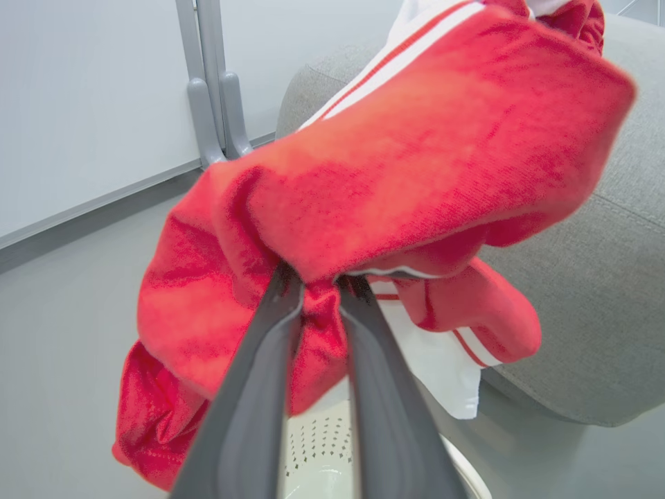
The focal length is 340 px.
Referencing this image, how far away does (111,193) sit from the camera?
621mm

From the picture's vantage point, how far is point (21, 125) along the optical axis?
46.4 centimetres

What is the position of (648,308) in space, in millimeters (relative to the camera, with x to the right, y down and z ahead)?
(263, 49, 285)

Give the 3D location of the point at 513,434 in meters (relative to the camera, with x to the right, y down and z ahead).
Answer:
(0.256, 0.262, 0.473)

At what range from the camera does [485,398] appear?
0.506 metres

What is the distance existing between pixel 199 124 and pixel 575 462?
84.8cm

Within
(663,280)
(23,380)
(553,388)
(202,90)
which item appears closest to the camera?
(663,280)

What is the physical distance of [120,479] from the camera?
1.219 feet

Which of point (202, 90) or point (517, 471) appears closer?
point (517, 471)

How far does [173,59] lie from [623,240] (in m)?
0.686

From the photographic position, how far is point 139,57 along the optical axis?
0.544m

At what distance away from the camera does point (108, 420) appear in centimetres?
41.6

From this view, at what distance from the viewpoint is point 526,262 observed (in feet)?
1.083

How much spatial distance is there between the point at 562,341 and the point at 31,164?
0.757 meters

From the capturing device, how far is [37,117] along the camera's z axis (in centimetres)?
47.5

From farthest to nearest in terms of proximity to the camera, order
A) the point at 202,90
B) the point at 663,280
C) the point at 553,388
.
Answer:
the point at 202,90 → the point at 553,388 → the point at 663,280

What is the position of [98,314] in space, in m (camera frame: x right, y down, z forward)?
(-0.387, 0.108, 0.525)

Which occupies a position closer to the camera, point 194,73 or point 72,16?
point 72,16

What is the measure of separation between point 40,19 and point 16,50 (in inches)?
2.10

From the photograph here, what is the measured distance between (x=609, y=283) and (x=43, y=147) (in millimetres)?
750

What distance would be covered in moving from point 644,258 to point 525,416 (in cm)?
32.0

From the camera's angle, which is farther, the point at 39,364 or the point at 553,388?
the point at 39,364

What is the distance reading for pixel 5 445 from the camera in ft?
1.229
